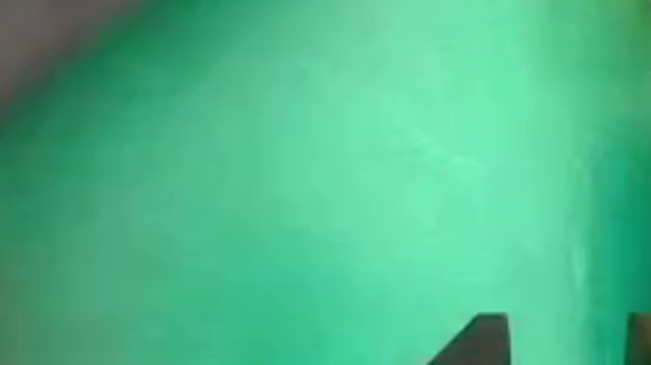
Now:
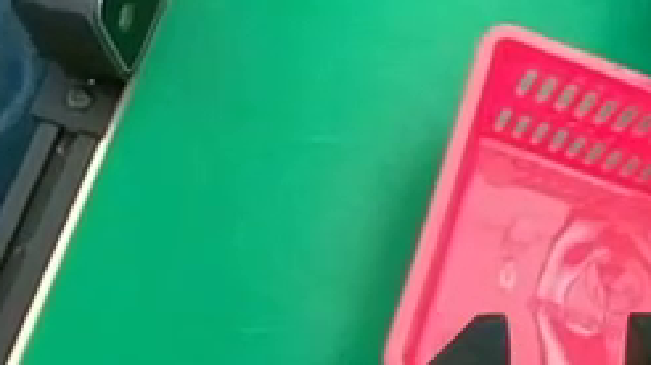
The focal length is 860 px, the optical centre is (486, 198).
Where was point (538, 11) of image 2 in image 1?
out of view
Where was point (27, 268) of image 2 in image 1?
out of view
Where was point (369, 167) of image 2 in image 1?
out of view
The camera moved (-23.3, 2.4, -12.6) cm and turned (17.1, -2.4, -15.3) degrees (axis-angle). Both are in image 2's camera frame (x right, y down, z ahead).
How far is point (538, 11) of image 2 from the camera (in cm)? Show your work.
Match in image 1: out of view, so can't triangulate
Depth by eye ≈ 33.1 cm
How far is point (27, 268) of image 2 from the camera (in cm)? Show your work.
Match in image 1: out of view, so can't triangulate
Depth by eye ≈ 26.3 cm
